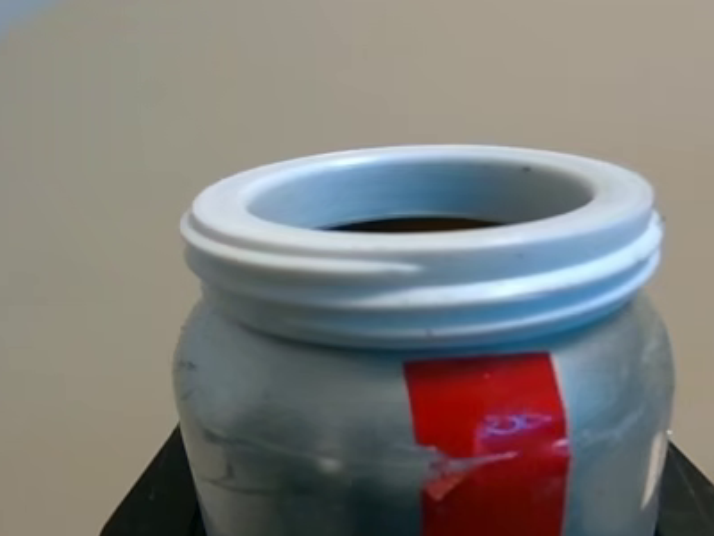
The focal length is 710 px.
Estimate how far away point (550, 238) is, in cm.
6.3
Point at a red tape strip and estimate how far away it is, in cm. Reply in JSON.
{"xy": [491, 411], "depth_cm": 6.4}
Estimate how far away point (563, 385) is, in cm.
6.6
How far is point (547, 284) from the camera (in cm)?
6.3
